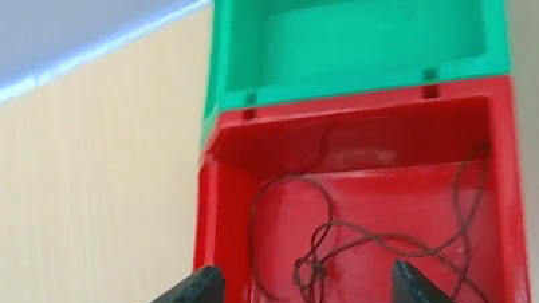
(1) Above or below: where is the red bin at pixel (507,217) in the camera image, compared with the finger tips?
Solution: above
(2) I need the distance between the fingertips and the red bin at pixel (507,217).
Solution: 10.3 centimetres
